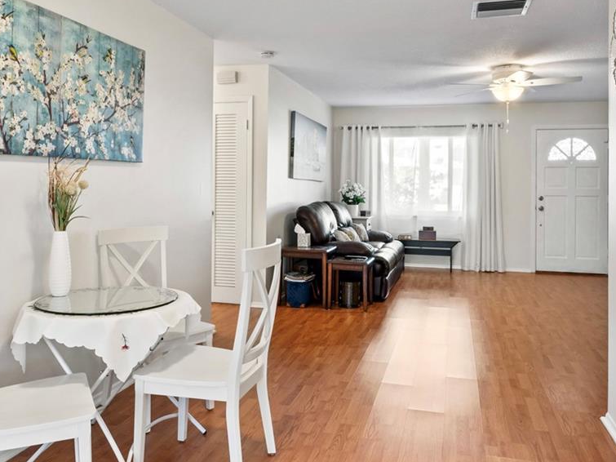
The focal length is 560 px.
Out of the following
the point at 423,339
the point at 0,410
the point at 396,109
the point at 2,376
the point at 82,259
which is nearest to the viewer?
the point at 0,410

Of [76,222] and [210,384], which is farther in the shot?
[76,222]

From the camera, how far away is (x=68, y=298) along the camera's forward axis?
8.51 feet

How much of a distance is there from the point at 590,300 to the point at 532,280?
1221 millimetres

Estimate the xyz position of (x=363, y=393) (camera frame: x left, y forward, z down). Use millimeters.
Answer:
(-331, 3456, 951)

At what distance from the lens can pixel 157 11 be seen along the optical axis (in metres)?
3.61

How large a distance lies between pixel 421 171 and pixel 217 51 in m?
4.15

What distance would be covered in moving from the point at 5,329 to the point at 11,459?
59 cm

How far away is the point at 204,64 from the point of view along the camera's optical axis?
169 inches

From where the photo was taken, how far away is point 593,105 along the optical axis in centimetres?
752

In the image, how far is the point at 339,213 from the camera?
6.96 m

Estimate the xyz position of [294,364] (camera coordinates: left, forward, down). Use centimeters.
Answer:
(9, 399, 90)

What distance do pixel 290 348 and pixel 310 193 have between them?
3.24m

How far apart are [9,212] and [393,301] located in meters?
4.31

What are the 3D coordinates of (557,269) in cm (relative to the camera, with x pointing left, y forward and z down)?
(-348, 790, 51)

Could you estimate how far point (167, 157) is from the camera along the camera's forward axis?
381cm

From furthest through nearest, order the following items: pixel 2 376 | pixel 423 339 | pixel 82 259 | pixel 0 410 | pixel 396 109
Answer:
pixel 396 109
pixel 423 339
pixel 82 259
pixel 2 376
pixel 0 410

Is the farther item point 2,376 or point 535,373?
point 535,373

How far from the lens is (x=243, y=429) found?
297 cm

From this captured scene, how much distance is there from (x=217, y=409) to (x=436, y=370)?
1507 mm

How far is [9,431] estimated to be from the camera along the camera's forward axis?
6.20 feet

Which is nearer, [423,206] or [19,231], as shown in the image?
[19,231]

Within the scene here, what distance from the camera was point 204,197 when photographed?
436 cm
